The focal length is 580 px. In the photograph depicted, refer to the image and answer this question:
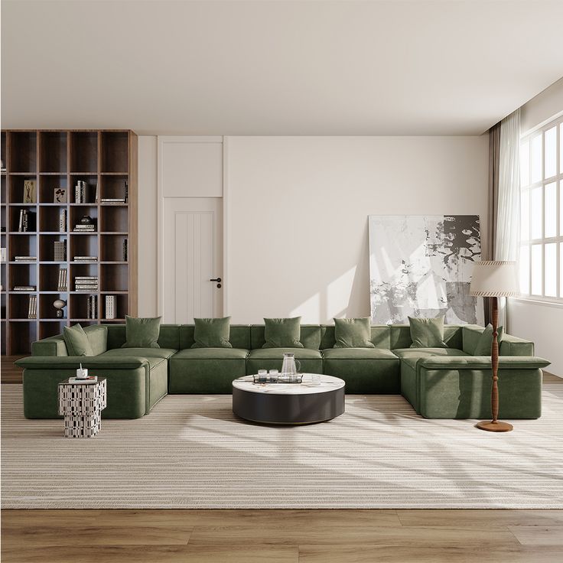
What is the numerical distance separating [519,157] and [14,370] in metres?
7.48

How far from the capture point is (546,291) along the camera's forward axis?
24.9ft

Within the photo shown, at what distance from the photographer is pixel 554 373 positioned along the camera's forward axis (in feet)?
23.6

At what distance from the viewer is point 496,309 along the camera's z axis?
5012 millimetres

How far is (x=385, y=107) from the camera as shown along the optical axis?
295 inches

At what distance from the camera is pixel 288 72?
6188 millimetres

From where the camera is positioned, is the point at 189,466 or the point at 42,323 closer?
the point at 189,466

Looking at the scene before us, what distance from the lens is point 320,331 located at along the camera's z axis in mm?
7004

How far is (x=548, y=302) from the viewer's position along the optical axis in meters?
7.32

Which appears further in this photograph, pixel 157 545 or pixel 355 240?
pixel 355 240

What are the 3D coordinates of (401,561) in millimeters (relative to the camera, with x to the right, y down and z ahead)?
(548, 1272, 2621)

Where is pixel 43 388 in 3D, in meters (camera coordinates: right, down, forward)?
(-2.08, 0.94, 5.05)

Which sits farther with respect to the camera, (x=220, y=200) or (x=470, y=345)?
(x=220, y=200)

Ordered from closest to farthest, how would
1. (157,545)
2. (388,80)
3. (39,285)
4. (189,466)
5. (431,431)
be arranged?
1. (157,545)
2. (189,466)
3. (431,431)
4. (388,80)
5. (39,285)

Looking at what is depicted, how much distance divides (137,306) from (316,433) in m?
5.19

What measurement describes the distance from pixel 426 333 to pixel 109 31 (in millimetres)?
4653

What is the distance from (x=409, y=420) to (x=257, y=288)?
448cm

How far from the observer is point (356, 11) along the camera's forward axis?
4723 millimetres

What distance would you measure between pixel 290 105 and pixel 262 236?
2.39 meters

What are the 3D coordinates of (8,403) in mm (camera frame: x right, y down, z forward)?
(-2712, 1210, 5715)

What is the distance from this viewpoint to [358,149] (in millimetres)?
9172

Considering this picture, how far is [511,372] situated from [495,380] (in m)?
0.35

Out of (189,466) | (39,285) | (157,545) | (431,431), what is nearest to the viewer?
(157,545)
